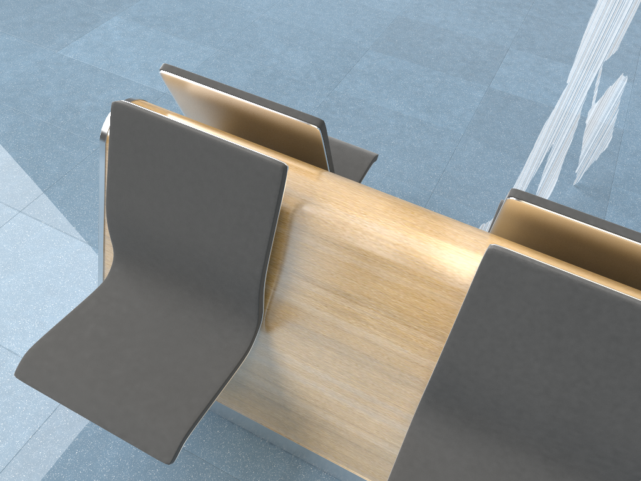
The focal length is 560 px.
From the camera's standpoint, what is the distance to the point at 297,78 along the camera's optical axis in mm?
3063

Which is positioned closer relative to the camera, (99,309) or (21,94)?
(99,309)

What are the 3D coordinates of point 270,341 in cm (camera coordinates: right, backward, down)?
(-14, -157, 28)

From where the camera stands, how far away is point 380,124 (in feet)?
9.31

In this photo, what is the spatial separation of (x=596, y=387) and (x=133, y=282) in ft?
4.04

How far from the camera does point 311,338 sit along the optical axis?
59.2 inches

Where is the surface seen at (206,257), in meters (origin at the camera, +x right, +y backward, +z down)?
(-0.30, -1.44, 0.04)

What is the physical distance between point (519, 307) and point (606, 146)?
1739 mm

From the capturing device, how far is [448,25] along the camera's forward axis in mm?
3555

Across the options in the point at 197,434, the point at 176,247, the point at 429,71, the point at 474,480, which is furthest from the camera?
the point at 429,71

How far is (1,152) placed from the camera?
2.53 metres

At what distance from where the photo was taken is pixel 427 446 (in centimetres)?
138

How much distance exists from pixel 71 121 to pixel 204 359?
5.78ft

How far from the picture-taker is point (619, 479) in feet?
4.07

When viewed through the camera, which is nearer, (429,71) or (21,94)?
(21,94)

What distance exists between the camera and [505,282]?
3.76 ft

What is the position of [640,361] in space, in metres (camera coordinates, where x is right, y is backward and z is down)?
(0.63, -1.10, 0.24)

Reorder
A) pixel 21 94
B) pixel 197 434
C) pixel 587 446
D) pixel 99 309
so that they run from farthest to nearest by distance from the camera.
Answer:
pixel 21 94, pixel 197 434, pixel 99 309, pixel 587 446

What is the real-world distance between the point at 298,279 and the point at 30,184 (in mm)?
1582

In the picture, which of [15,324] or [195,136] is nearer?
[195,136]

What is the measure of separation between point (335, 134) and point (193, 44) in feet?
3.66

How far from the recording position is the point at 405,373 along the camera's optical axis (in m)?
1.42

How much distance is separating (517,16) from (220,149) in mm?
3127
